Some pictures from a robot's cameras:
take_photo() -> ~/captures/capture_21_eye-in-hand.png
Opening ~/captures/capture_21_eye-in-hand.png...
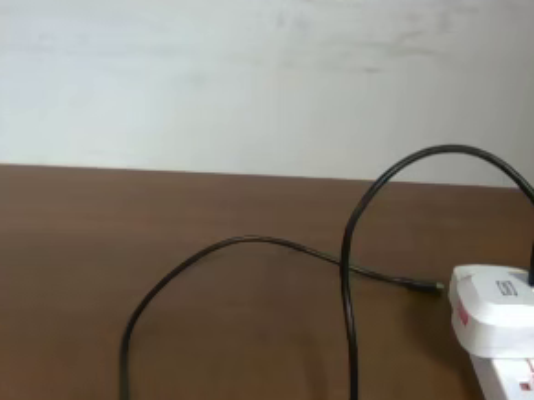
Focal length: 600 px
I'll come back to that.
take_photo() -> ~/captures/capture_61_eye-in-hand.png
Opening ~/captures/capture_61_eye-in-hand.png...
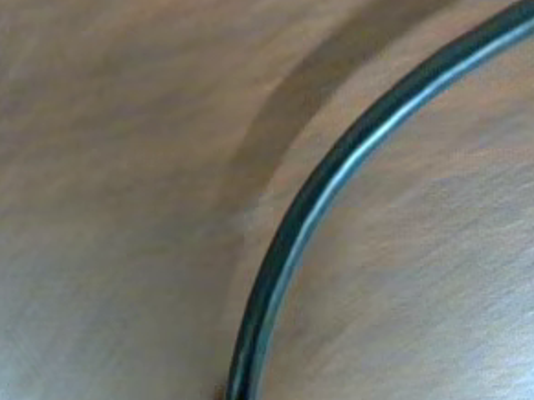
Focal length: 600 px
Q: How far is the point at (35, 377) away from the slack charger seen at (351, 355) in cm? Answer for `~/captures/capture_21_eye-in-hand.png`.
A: 19.6 cm.
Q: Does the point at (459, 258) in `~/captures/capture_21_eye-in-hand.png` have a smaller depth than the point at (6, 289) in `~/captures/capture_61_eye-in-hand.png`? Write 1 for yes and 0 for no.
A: 0
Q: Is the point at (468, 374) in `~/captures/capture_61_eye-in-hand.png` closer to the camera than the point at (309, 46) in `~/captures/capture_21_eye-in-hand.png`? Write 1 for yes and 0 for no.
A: 1
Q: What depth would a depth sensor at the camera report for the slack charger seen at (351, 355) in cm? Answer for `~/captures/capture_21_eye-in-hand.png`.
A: 37.8 cm.
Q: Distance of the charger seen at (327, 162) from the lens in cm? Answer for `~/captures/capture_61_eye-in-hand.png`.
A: 9.0 cm.
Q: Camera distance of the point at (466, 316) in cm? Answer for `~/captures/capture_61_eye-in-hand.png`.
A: 9.3 cm.
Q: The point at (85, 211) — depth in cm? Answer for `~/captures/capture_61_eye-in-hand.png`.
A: 9.4 cm.
